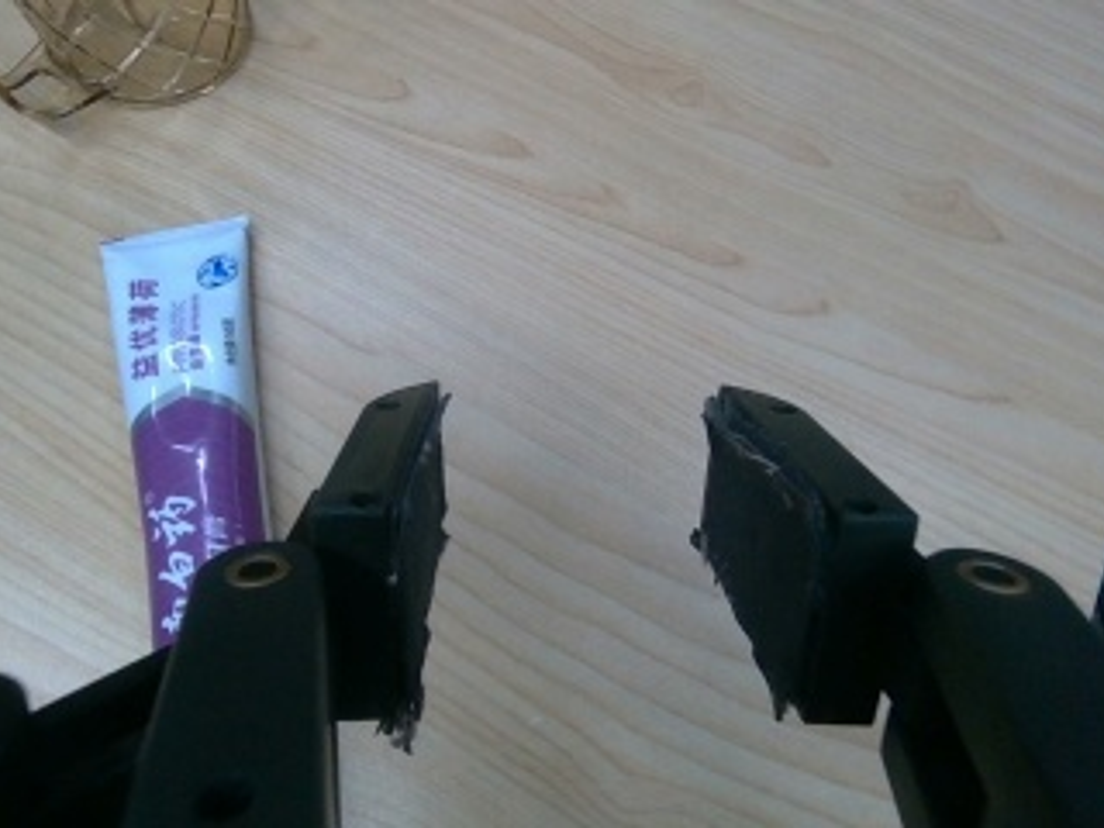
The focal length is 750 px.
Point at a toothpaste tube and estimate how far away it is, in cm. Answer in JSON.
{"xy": [177, 267], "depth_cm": 23.1}
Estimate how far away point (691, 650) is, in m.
0.21
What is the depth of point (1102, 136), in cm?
29.2
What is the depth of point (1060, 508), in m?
0.23
